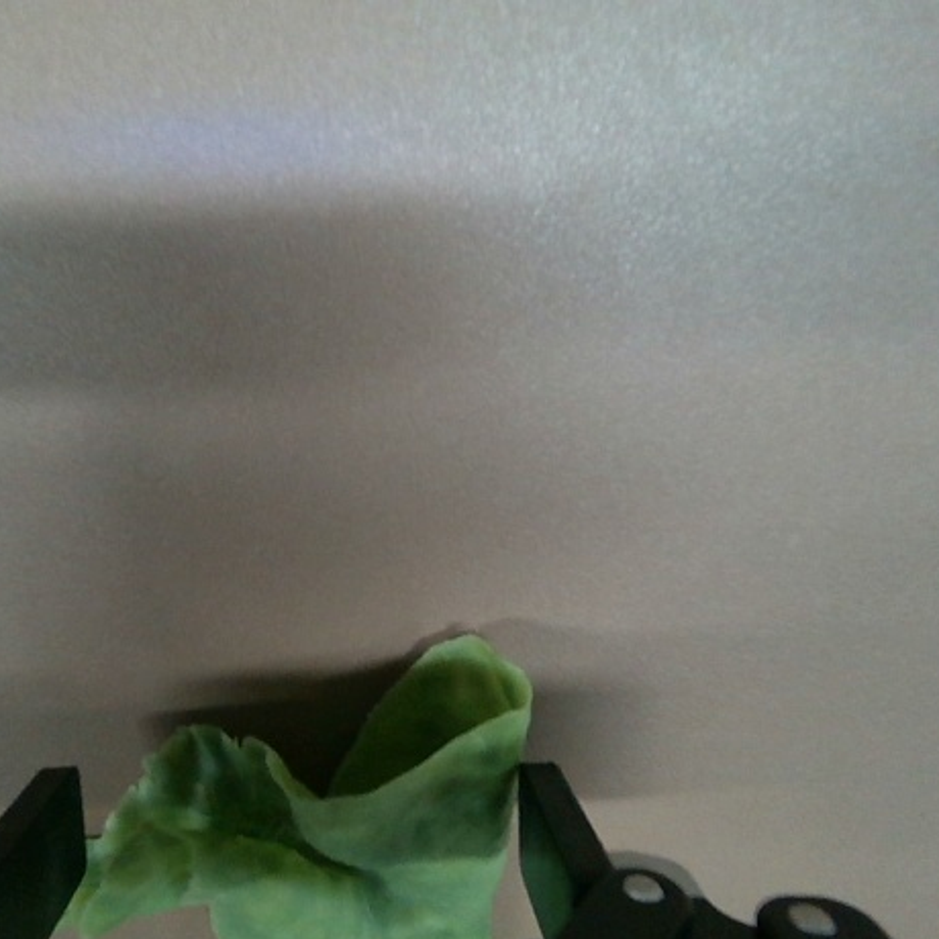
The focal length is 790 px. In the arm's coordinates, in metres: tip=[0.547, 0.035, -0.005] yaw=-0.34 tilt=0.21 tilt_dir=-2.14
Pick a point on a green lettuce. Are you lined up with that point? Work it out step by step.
Green lettuce: pixel (339, 846)
Where the gripper would land: (302, 780)
Offset right in the image ≈ 0.010 m
Offset up in the image ≈ 0.009 m, ignoring height (the point only appears below the landing spot because of the viewpoint)
Image right, in the arm's axes = (cos(yaw), sin(yaw)) = (cos(-0.34), sin(-0.34)) = (0.943, -0.333)
Image up, in the arm's axes = (-sin(yaw), cos(yaw)) = (0.333, 0.943)
Move = offset right × image right + offset up × image up = 0.010 × (0.943, -0.333) + 0.009 × (0.333, 0.943) = (0.012, 0.005) m
Goal = tip + move = (0.547, 0.035) + (0.012, 0.005) = (0.559, 0.040) m
Length of the move = √(0.012² + 0.005²) = 0.013 m
Lined up (within 0.02 m)? 0.013 < 0.02, so yes
